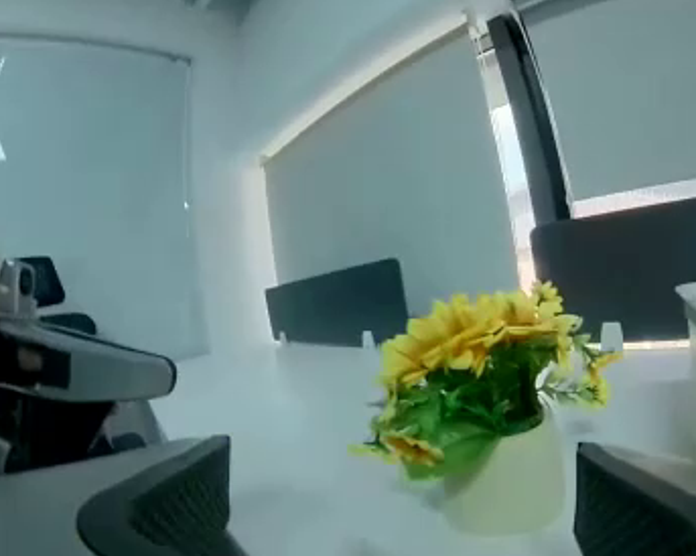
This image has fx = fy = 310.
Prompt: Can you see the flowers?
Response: yes

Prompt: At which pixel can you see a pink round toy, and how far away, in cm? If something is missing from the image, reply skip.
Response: skip

